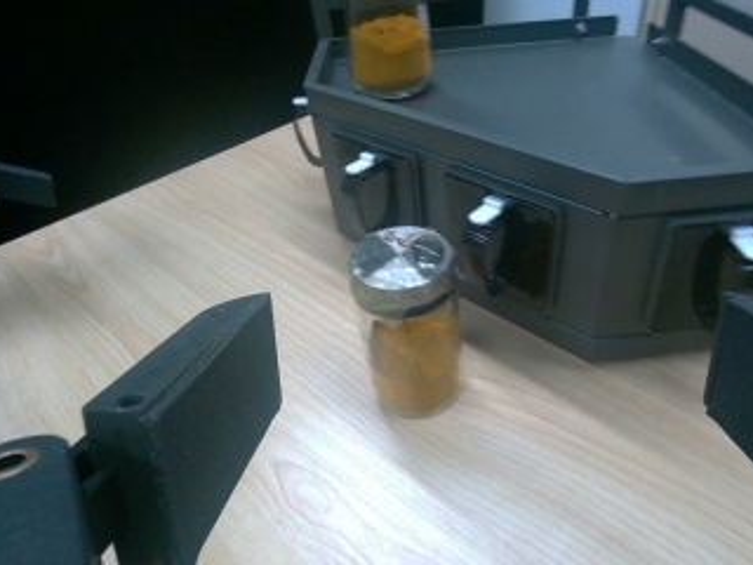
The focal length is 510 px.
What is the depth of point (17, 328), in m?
0.463
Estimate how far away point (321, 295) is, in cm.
47.8
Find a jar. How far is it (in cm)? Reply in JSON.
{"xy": [403, 257], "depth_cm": 31.4}
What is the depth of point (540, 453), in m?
0.337
